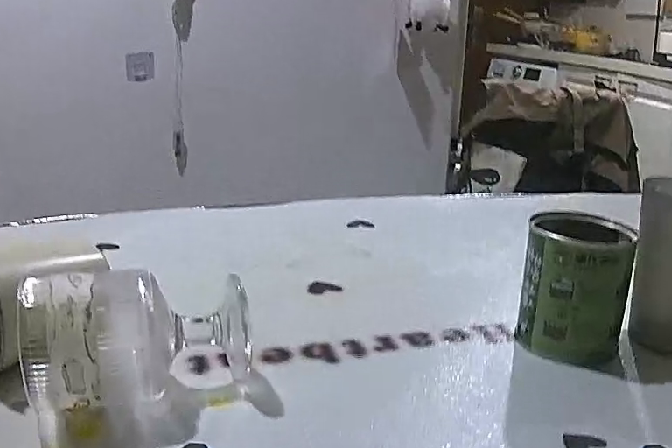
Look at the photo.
Width of the green can please. In cm, please. Number only. Answer: 6.8
